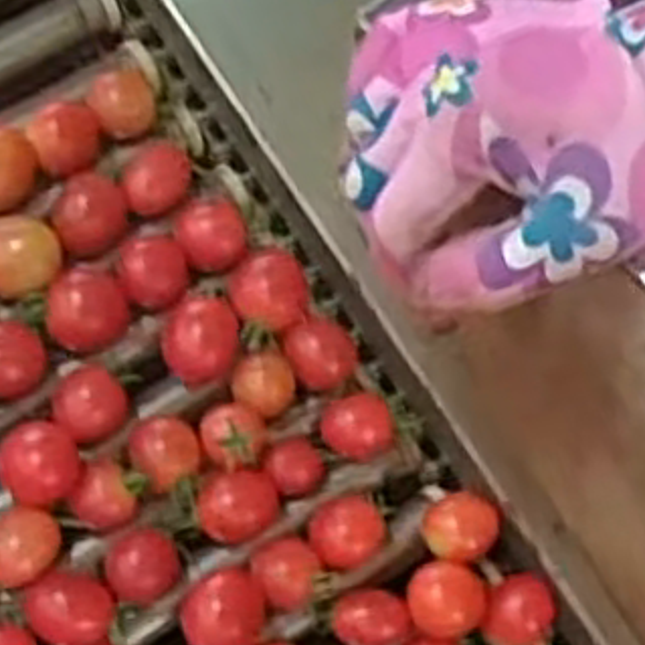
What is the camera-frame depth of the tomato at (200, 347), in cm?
53.2
